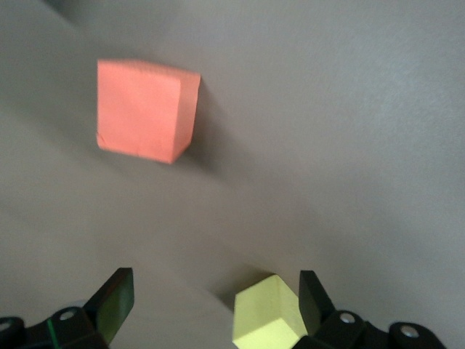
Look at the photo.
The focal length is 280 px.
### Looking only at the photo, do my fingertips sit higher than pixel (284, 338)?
yes

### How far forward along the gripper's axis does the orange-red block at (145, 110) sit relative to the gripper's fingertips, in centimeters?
4.2 cm

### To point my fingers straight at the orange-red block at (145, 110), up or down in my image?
up

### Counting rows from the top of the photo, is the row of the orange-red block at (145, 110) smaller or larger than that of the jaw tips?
smaller

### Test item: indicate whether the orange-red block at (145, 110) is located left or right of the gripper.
left

